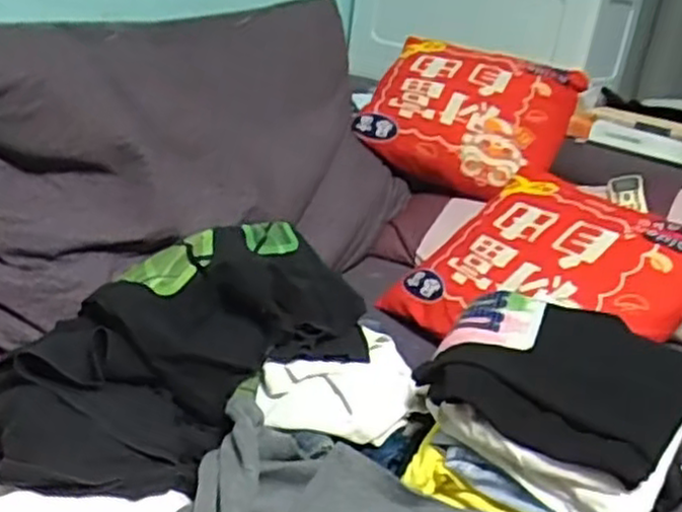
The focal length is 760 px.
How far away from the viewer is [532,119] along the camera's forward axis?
131.7cm

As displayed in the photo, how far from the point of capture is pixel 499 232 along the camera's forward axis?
110.4 cm

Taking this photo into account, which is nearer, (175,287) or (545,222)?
(175,287)

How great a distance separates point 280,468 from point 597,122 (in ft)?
2.840

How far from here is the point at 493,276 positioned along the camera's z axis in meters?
1.049

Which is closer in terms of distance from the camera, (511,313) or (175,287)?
(175,287)

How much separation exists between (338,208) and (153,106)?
0.375 meters

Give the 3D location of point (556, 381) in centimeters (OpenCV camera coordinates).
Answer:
(21.2, 12.4, 76.0)

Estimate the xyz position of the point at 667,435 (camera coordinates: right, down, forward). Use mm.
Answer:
(300, 165, 713)

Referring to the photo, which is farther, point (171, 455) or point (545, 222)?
point (545, 222)

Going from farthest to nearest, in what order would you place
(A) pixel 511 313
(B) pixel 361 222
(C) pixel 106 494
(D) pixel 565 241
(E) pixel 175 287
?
(B) pixel 361 222, (D) pixel 565 241, (A) pixel 511 313, (E) pixel 175 287, (C) pixel 106 494

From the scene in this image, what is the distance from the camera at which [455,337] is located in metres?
0.842

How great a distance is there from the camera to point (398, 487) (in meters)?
0.766

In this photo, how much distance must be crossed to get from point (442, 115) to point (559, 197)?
27.1 cm

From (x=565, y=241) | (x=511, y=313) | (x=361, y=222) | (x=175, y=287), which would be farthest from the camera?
(x=361, y=222)

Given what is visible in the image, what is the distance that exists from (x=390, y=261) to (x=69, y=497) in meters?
0.705

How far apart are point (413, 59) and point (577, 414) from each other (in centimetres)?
82.0

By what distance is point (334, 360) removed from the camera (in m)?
0.894

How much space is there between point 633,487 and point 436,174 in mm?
724

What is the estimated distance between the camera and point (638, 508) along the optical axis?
0.683 metres

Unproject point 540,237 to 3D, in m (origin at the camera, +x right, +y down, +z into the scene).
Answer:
(0.275, -0.025, 1.065)

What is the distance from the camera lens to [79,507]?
2.262ft

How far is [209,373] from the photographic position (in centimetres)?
81.5
